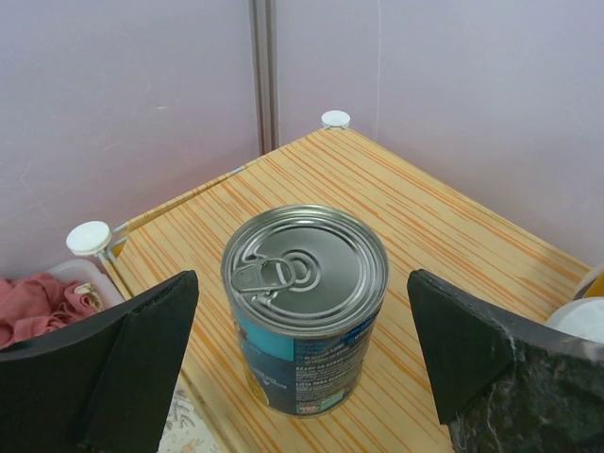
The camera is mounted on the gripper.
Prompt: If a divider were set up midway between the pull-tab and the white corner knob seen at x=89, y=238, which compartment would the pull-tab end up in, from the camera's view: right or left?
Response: right

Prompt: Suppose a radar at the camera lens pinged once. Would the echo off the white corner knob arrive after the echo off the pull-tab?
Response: yes

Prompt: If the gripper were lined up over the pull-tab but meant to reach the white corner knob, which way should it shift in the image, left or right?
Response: left

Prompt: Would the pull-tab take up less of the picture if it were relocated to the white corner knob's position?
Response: yes

